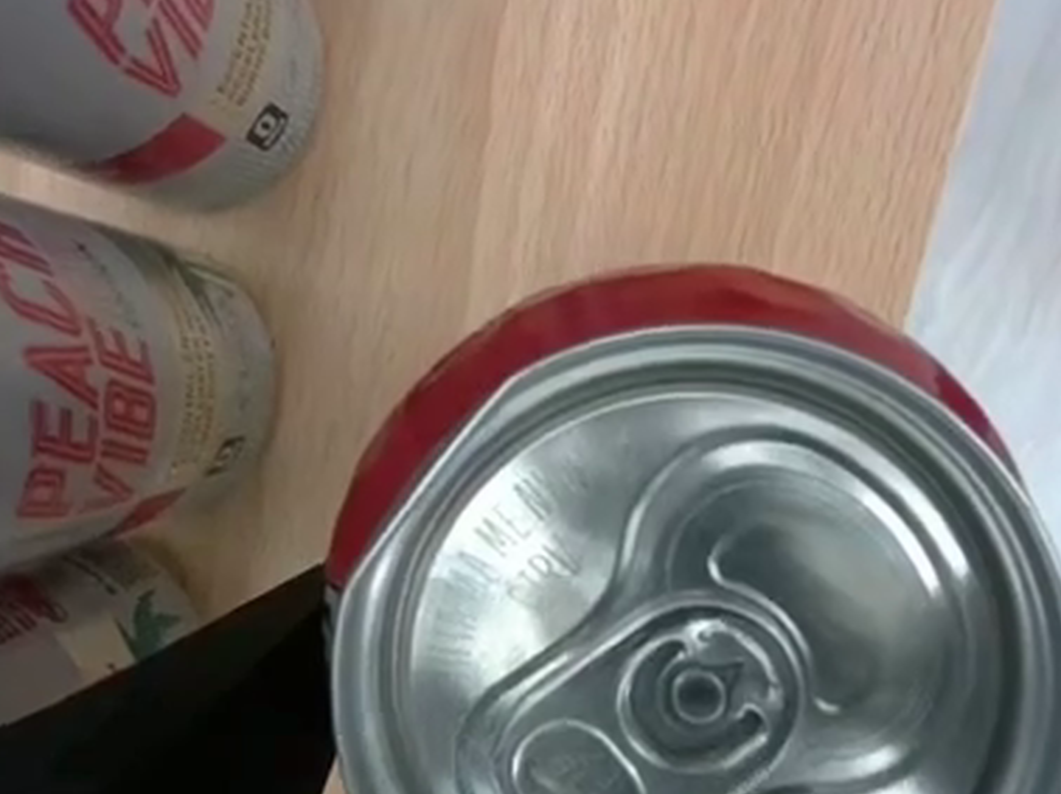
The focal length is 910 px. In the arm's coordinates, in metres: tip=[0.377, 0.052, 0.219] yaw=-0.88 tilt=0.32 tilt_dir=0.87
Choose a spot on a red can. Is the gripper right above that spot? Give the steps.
Red can: at (700, 615)
Going straight down, the gripper lands at: (636, 599)
Gap right in the image ≈ 0.004 m
Gap up in the image ≈ 0.005 m
Image right, in the arm's axes = (cos(yaw), sin(yaw)) = (cos(-0.88), sin(-0.88)) = (0.637, -0.771)
Image up, in the arm's axes = (-sin(yaw), cos(yaw)) = (0.771, 0.637)
Move = gap right * image right + gap up * image up = 0.004 * (0.637, -0.771) + 0.005 * (0.771, 0.637) = (0.006, 0.000) m
Goal = tip + move = (0.377, 0.052) + (0.006, 0.000) = (0.383, 0.052) m
Distance to move = sqrt(0.006^2 + 0.000^2) = 0.006 m
Lined up (within 0.02 m)? 0.006 < 0.02, so yes
